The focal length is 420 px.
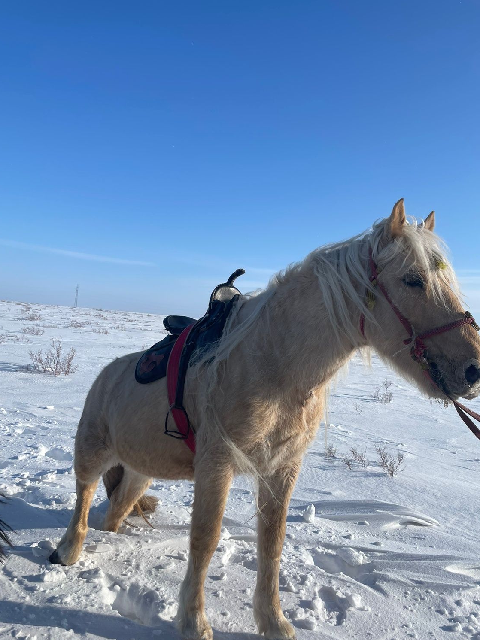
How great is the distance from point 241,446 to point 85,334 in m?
16.5

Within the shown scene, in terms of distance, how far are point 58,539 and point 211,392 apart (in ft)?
6.05

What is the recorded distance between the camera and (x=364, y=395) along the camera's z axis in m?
9.73

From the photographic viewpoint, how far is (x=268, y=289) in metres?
2.52

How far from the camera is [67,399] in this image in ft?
22.8

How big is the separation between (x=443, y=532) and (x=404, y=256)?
2667 millimetres

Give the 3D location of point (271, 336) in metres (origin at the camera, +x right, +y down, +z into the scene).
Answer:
(0.17, 0.09, 2.25)

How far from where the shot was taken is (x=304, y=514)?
12.0ft

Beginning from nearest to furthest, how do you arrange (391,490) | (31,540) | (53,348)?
(31,540) → (391,490) → (53,348)

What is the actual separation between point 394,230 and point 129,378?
1984 mm

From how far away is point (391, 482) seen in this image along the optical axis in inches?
179

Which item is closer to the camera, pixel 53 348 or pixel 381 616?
pixel 381 616

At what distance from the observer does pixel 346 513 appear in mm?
3827

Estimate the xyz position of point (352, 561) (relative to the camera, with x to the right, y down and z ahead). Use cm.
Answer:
(81, 174, 296)

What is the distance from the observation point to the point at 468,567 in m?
2.91

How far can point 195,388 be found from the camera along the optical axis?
7.87 ft

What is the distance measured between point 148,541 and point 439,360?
2.49 m

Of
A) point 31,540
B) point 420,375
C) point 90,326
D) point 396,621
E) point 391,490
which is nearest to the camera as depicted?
point 420,375

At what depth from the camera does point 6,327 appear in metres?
18.4

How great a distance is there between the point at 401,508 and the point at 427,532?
414mm

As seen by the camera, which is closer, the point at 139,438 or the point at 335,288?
the point at 335,288

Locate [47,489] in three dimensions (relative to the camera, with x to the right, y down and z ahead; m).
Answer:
(-1.74, 1.53, 3.77)

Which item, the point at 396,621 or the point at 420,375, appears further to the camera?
the point at 396,621
